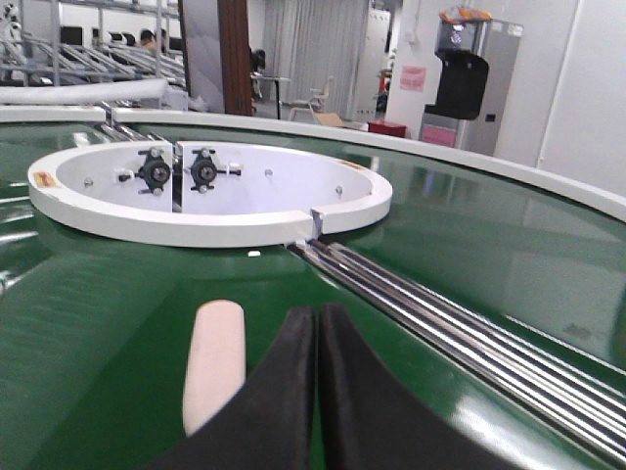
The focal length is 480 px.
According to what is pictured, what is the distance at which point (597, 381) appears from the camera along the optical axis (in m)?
0.45

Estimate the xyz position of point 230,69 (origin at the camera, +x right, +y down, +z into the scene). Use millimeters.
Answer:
(-348, -632, 2043)

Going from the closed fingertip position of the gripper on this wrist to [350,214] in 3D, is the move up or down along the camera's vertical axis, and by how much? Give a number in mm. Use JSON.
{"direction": "up", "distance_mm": 36}

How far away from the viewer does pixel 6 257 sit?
0.56 meters

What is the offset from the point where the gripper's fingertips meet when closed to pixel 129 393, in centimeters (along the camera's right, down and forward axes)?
(-13.8, 10.1, 24.4)

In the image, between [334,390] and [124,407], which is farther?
[124,407]

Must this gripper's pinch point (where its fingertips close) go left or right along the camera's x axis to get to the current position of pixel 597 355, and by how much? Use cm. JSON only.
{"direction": "right", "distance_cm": 29.0}

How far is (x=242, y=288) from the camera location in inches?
21.61

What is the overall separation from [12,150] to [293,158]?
610 millimetres

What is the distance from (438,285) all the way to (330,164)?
1.795 ft

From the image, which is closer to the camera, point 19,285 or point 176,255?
point 19,285

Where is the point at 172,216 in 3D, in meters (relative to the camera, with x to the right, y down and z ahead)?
(-0.185, -0.002, 0.637)

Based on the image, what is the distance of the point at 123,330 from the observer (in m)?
0.45

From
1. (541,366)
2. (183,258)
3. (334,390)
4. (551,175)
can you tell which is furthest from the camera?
(551,175)

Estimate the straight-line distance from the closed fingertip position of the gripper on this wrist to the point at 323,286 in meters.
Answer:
0.46

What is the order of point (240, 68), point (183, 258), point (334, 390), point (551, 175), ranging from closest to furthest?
point (334, 390), point (183, 258), point (551, 175), point (240, 68)

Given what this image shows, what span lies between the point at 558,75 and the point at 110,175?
10.703 ft

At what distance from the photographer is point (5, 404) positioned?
34.3 cm

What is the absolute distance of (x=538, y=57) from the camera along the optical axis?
3411 mm

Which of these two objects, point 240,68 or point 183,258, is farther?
point 240,68

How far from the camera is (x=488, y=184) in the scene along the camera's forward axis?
1.23 m

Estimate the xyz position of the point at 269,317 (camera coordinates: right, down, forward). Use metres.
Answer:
(-0.045, 0.102, 0.497)

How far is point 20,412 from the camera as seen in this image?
1.108 ft

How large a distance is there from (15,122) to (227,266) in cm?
105.9

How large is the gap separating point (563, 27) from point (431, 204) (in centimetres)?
295.5

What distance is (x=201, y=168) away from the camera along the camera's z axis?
3.701ft

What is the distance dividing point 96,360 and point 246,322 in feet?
0.46
